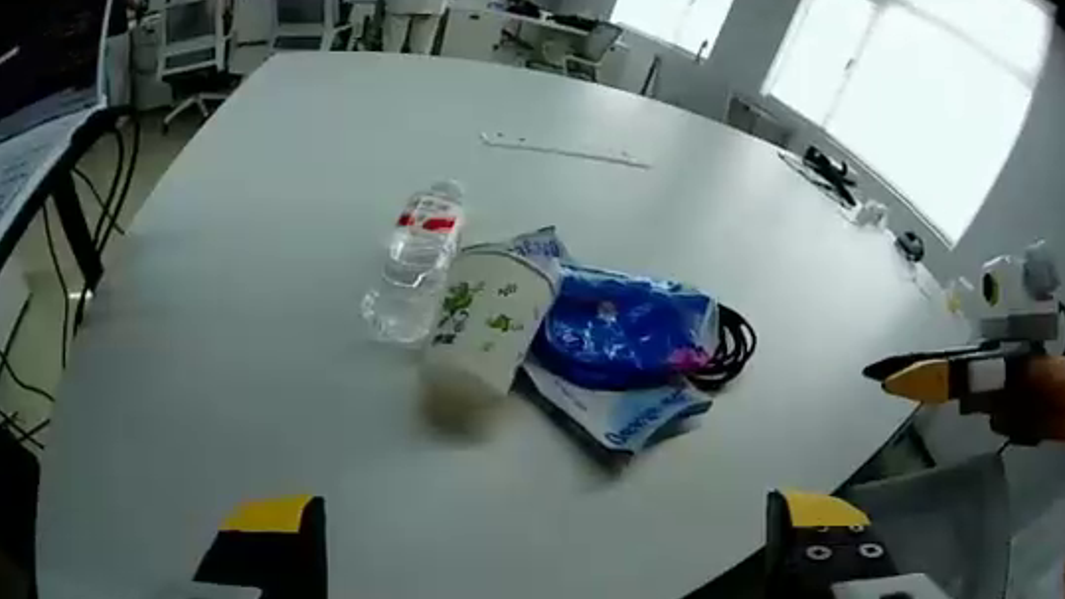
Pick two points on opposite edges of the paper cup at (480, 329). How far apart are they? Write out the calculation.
Actual size ≈ 5.5 cm
Endpoints: (441, 311), (526, 352)
Size in pixels = sqrt((526 - 441)^2 + (352 - 311)^2) = 94 px
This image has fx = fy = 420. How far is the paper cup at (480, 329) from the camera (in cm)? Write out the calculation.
Depth = focal length * actual size / size in pixels = 420 * 5.5 / 94 = 24.6 cm
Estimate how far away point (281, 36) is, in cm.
174.2
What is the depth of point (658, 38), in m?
3.273
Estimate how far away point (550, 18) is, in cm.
303.1
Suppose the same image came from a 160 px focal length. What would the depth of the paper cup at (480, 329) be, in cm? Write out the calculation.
Depth = focal length * actual size / size in pixels = 160 * 5.5 / 94 = 9.4 cm
